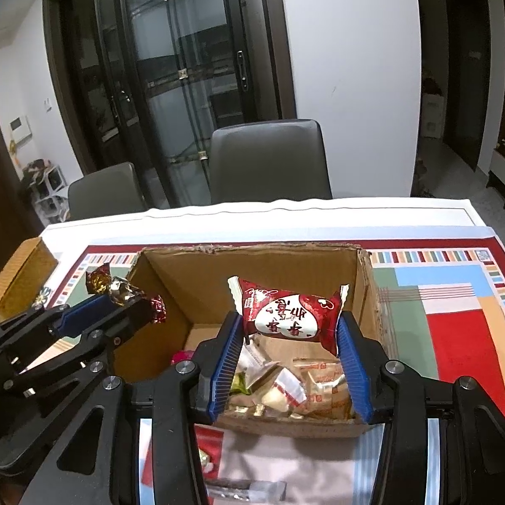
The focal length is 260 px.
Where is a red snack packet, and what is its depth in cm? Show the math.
Pixel: (276, 313)
Opposite edges: (234, 302), (338, 320)
Size in the image = √((338 − 234)² + (320 − 302)²) = 106 px
True size ≈ 4.9 cm
Distance from the camera = focal length × true size ÷ size in the image = 260 × 4.9 ÷ 106 = 12.0 cm
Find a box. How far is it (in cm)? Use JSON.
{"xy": [190, 277], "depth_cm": 27.1}
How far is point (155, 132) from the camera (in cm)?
132.8
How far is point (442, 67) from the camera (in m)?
2.197
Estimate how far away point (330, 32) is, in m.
0.811
